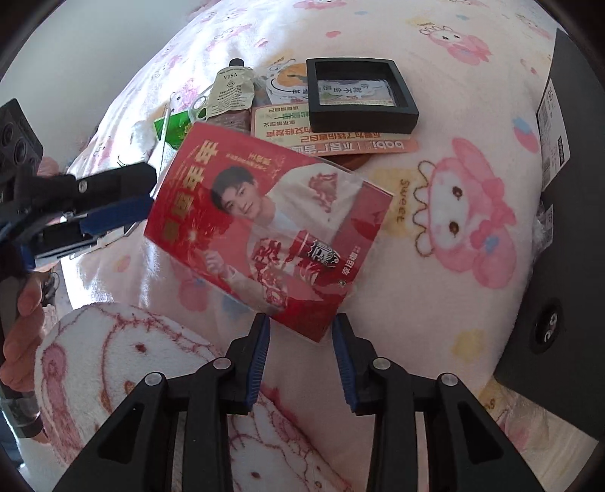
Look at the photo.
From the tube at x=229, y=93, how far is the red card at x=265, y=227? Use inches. 4.5
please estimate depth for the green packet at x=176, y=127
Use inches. 7.8
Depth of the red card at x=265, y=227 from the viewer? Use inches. 4.5
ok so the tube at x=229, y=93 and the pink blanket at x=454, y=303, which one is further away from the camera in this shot tube
